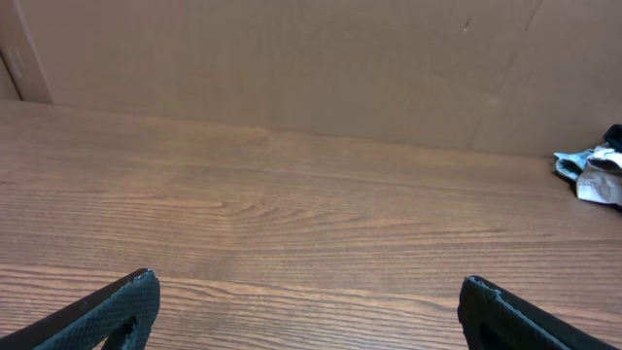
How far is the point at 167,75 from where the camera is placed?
55.9 cm

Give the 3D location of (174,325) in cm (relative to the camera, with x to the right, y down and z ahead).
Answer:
(-11.1, 12.1, 25.3)

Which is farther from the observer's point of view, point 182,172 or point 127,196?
point 182,172

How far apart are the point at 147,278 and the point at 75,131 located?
0.55 m

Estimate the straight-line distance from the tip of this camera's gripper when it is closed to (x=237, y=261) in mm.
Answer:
242

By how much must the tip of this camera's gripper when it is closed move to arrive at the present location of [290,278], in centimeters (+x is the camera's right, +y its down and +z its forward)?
(-2.0, 6.6, 21.2)

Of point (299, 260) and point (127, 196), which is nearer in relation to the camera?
point (299, 260)

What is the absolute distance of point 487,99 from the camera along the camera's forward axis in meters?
0.58

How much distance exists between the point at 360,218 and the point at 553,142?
1.640 feet

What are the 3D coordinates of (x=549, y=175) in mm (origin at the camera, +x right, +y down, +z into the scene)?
(444, -1, 584)

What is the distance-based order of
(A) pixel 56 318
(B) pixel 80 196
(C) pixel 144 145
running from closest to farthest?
(A) pixel 56 318, (B) pixel 80 196, (C) pixel 144 145

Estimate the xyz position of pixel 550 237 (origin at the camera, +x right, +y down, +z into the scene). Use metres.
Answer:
(0.318, 0.082, 0.416)

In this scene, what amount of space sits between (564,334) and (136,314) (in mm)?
99

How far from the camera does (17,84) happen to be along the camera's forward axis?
1.879 feet

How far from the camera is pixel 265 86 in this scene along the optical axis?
56.9cm

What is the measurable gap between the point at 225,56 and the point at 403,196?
37.5 centimetres

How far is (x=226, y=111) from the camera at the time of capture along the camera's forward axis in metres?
0.60

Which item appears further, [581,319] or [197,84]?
[197,84]

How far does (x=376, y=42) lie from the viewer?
0.53 m

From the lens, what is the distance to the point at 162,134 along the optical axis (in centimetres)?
54.1

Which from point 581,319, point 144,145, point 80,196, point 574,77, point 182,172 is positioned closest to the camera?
point 581,319

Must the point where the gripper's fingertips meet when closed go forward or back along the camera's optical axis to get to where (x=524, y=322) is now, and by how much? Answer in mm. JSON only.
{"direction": "back", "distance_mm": 28}

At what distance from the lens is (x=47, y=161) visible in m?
0.43

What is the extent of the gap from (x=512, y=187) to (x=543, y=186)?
0.07m

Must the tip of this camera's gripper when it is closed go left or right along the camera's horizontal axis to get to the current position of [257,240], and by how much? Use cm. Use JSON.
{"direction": "left", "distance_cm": 5.9}

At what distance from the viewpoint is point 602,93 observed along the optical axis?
1.892 feet

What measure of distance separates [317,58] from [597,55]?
18.97 inches
